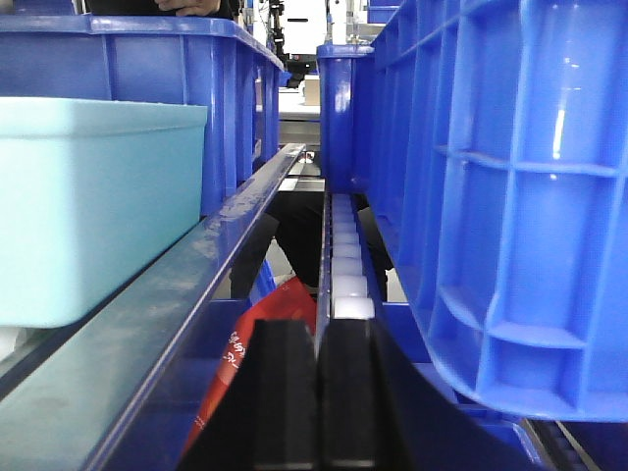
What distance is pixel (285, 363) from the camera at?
8.9 cm
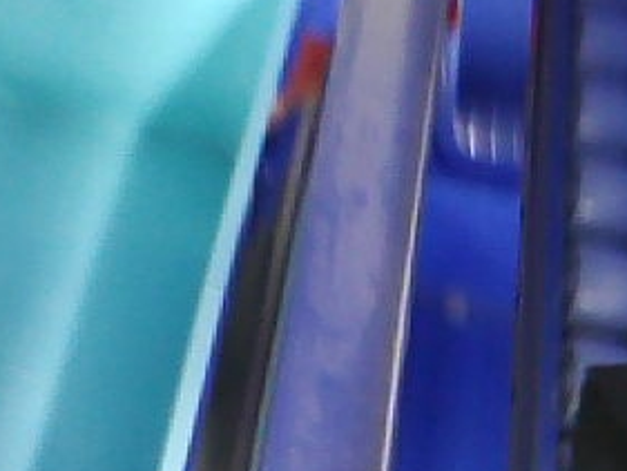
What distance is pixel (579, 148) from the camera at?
42.2 cm
